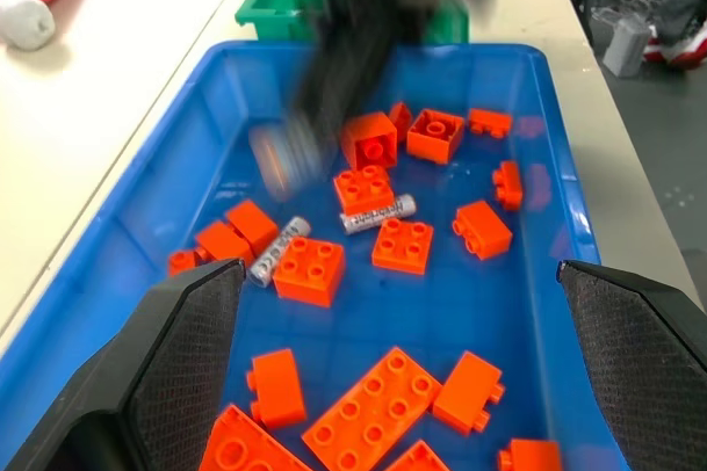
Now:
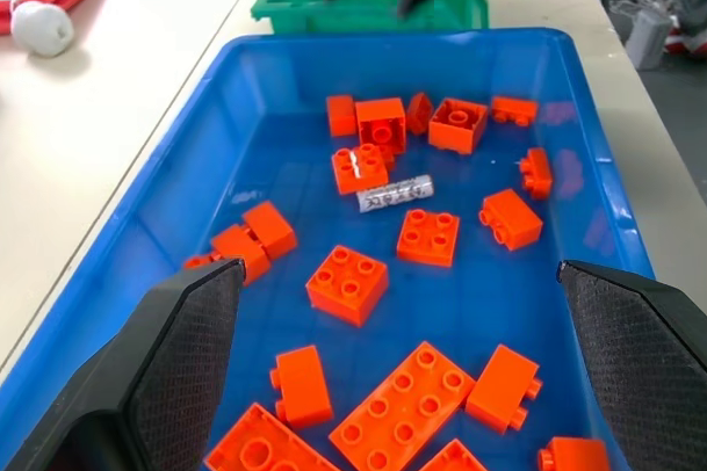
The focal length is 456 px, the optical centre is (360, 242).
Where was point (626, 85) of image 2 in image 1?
[597, 100]
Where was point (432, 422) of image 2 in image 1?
[400, 425]
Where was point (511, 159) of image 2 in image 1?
[485, 170]
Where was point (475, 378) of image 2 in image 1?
[442, 383]
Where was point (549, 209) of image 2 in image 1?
[519, 220]
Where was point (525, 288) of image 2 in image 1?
[493, 296]
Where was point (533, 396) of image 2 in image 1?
[496, 400]
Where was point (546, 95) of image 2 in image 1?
[520, 109]
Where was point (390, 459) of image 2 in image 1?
[359, 460]
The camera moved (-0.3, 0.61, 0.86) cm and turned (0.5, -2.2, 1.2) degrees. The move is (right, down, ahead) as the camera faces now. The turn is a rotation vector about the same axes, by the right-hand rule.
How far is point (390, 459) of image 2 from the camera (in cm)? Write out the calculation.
Match in image 1: (359, 460)
Lens distortion: small
Without the rotation = (359, 460) rotated by (-0.5, 2.2, -1.2) degrees = (381, 465)
Disparity in x = 381 - 390 = -9 px, too small to triangulate
Estimated depth ≈ 17.1 cm
